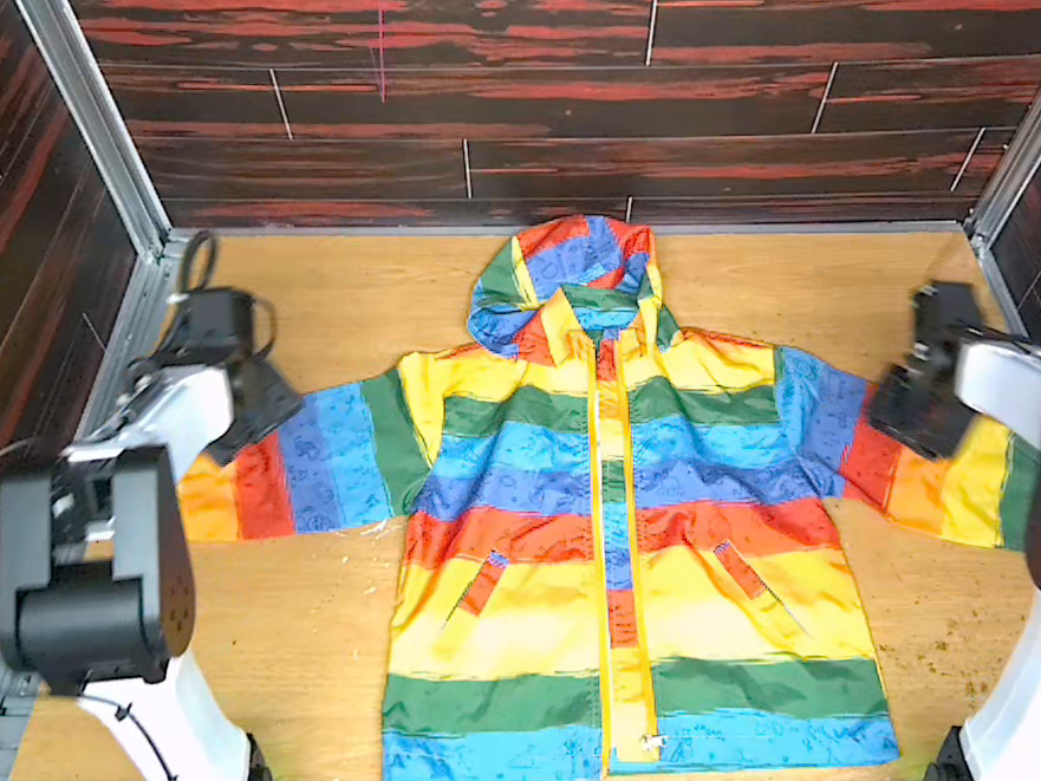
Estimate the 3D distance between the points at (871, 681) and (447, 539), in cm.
44.5
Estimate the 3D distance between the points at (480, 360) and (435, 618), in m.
0.327
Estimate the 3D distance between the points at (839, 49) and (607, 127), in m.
0.287
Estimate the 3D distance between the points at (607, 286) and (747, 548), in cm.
38.1
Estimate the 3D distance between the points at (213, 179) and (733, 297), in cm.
72.5
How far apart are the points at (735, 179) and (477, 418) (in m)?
0.492
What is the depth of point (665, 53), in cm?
101.6
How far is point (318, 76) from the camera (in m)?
1.045
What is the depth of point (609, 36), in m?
1.005
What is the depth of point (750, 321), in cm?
113.0
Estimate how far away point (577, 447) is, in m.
1.007
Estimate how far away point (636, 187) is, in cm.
120.8
